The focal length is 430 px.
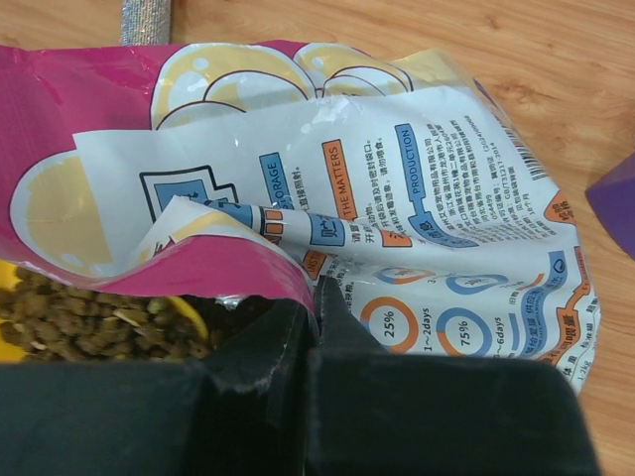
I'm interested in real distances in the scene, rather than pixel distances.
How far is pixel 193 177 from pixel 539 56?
0.372 m

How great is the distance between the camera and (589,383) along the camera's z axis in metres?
0.348

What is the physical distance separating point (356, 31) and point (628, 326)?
0.353 m

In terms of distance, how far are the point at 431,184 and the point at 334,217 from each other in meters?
0.043

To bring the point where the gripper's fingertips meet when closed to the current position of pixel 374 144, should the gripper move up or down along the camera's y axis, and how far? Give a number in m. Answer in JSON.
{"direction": "up", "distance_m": 0.054}

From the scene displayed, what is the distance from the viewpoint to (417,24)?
389 millimetres

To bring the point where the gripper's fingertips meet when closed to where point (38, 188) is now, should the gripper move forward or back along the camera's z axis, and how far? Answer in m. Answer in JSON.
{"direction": "back", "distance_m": 0.018}

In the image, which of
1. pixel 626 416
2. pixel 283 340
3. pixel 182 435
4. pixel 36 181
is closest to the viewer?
pixel 182 435

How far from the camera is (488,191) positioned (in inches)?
7.00

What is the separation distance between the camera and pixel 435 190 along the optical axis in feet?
0.562

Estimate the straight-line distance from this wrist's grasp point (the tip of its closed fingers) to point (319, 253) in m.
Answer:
0.014

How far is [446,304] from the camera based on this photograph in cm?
16.1

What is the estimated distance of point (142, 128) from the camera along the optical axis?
0.471ft

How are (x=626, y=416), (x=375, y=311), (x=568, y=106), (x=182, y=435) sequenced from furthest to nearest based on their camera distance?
(x=568, y=106), (x=626, y=416), (x=375, y=311), (x=182, y=435)

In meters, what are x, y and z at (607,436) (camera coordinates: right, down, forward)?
(0.240, 0.164, 0.343)

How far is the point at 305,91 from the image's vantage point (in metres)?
0.163

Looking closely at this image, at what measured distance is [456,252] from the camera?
165 mm

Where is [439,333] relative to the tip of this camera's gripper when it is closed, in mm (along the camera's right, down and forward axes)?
(48, 19, 10)

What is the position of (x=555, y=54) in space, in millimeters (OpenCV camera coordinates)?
(219, -170, 384)

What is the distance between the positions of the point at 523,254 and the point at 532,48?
0.303 meters

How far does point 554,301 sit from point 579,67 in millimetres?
317

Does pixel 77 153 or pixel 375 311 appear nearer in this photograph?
pixel 77 153

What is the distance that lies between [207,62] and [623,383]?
1.312 feet

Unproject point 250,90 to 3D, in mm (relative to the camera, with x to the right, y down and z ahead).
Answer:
(-24, -54, 155)

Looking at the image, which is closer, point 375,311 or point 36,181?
point 36,181

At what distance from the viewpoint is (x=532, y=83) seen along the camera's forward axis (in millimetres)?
380

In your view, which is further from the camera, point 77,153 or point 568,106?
point 568,106
